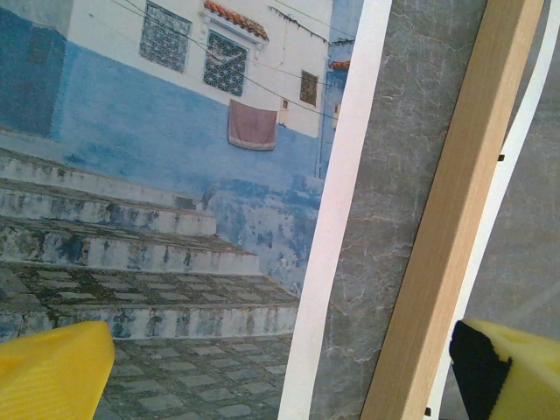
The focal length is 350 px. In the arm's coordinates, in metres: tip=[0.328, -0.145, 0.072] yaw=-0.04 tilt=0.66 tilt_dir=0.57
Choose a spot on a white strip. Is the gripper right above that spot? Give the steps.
White strip: at (345, 155)
Going straight down, the gripper lands at: (207, 285)
Offset right in the picture ≈ 0.072 m
Offset up in the picture ≈ 0.054 m
Picture right, in the arm's axes = (cos(yaw), sin(yaw)) = (cos(-0.04), sin(-0.04)) = (0.999, -0.040)
Picture up, in the arm's axes = (-sin(yaw), cos(yaw)) = (0.040, 0.999)
Move = offset right × picture right + offset up × picture up = 0.072 × (0.999, -0.040) + 0.054 × (0.040, 0.999) = (0.074, 0.051) m
Goal = tip + move = (0.328, -0.145) + (0.074, 0.051) = (0.402, -0.094) m
Length of the move = √(0.074² + 0.051²) = 0.090 m
Lined up (within 0.02 m)? 0.090 ≥ 0.02, so no
